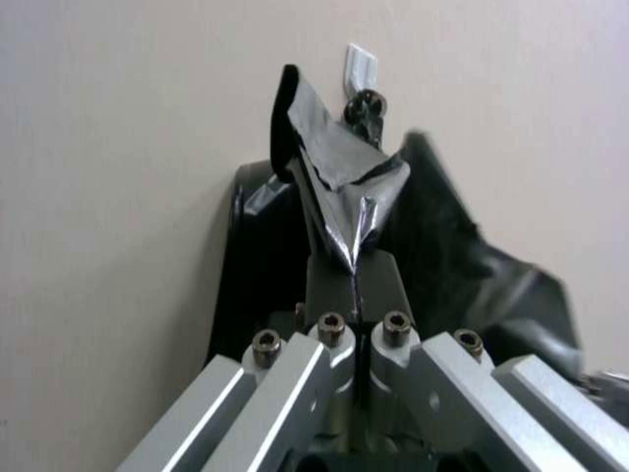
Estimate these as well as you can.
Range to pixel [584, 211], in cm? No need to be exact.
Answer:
around 63 cm
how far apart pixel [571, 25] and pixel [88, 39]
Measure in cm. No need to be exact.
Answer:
around 78 cm
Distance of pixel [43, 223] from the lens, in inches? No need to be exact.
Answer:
around 11 in
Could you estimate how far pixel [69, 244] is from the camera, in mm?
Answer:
around 290 mm
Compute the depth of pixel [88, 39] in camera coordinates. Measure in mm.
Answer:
around 298 mm
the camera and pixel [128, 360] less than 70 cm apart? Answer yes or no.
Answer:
yes
